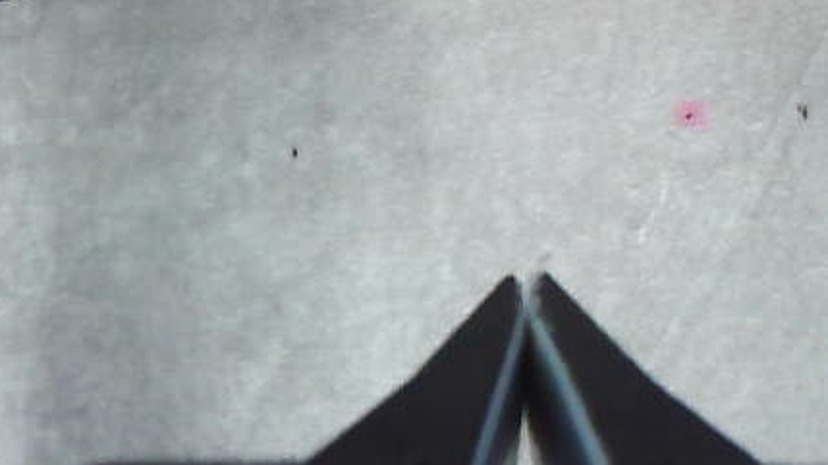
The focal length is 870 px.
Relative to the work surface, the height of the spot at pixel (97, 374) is 0 centimetres.
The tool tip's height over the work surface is 17 centimetres.
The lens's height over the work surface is 30 centimetres.
